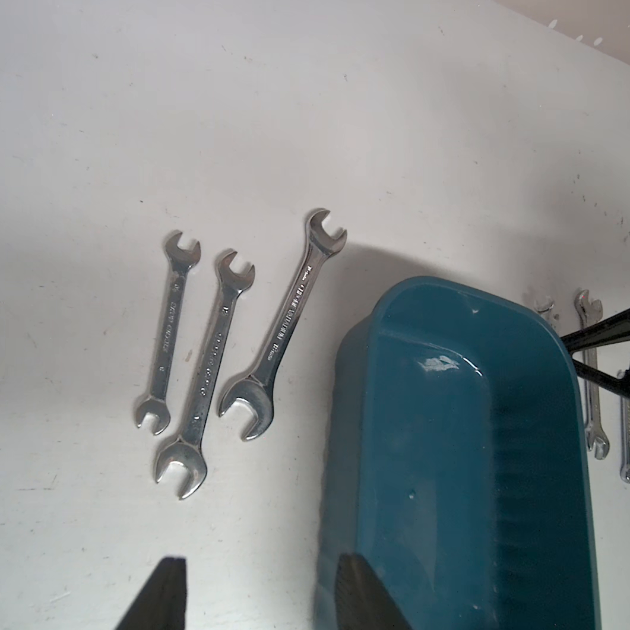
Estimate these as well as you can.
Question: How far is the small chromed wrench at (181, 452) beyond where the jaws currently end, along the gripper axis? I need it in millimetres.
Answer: 121 millimetres or so.

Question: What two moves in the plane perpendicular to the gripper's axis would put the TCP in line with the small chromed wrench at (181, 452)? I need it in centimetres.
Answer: Go 5 centimetres left and 7 centimetres down.

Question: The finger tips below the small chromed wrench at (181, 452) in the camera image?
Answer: Yes.

